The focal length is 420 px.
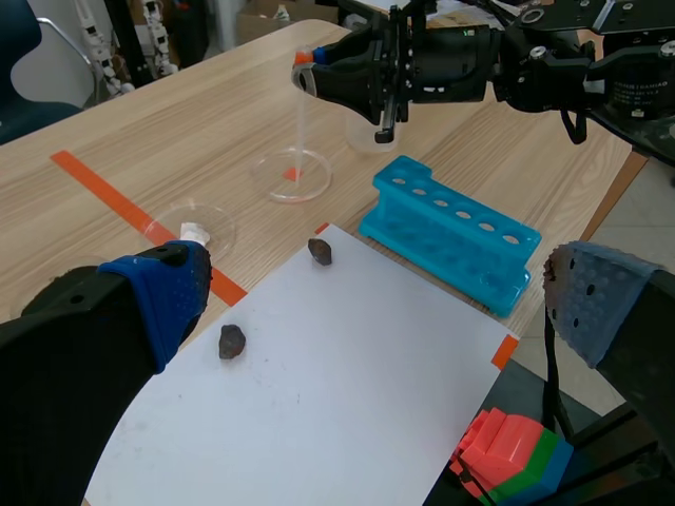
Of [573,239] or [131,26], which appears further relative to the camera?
[131,26]

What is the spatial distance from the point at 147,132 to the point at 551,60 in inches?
18.11

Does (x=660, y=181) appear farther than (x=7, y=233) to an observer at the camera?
Yes

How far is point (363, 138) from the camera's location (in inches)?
20.07

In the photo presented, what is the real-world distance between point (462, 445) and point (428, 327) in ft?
0.319

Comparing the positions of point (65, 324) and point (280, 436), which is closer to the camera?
point (65, 324)

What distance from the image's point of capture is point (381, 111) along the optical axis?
12.71 inches

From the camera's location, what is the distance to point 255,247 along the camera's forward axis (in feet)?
1.340

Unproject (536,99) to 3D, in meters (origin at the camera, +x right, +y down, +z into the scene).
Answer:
(0.146, -0.121, 0.307)

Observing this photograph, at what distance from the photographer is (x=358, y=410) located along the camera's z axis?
0.310 m

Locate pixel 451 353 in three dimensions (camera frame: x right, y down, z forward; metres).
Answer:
(0.092, 0.078, 0.345)

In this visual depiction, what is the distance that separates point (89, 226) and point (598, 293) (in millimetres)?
452

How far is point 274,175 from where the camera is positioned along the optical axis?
480mm

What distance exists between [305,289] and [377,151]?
229 millimetres

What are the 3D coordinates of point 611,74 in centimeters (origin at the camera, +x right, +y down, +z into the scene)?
(18.0, -12.5, 27.4)

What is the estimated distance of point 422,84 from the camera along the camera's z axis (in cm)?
31.5

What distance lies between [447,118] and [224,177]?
0.323m

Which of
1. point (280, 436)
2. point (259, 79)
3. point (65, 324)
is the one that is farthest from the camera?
point (259, 79)

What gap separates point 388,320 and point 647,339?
11.26 inches

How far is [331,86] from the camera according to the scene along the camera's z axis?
33.7 cm

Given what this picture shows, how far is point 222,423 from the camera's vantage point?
0.978 feet

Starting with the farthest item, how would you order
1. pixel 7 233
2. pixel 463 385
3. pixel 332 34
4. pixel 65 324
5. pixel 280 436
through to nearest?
1. pixel 332 34
2. pixel 7 233
3. pixel 463 385
4. pixel 280 436
5. pixel 65 324

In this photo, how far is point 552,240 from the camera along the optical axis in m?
0.437
